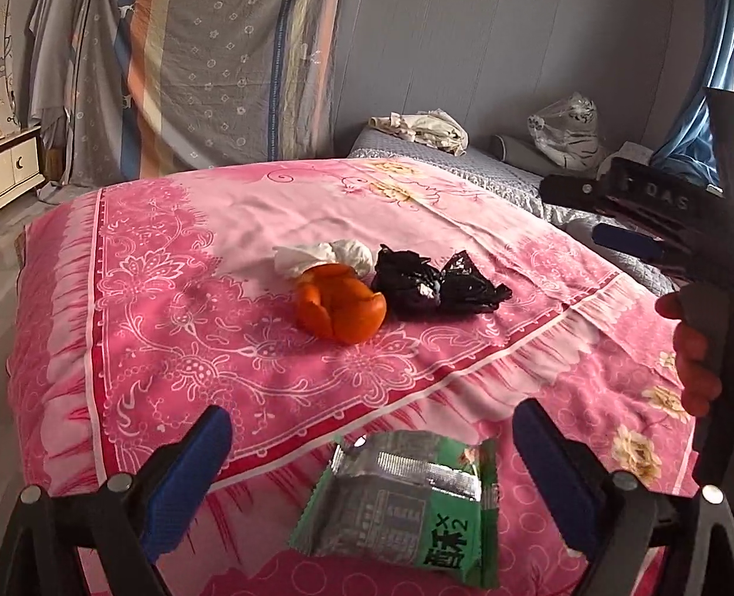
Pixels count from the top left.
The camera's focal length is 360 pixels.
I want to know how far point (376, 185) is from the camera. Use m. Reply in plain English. Roughly 0.544 m from the viewpoint.
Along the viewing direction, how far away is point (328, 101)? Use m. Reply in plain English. Close to 1.661 m.
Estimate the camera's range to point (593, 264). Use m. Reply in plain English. I'd say 0.465 m.
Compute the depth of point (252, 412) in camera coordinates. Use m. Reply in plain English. 0.183 m or so.
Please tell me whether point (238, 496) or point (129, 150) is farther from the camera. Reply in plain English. The farther one is point (129, 150).
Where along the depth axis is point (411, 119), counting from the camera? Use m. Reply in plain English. 1.642 m.
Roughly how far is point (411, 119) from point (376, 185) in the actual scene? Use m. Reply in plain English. Roughly 1.326 m in a straight line.
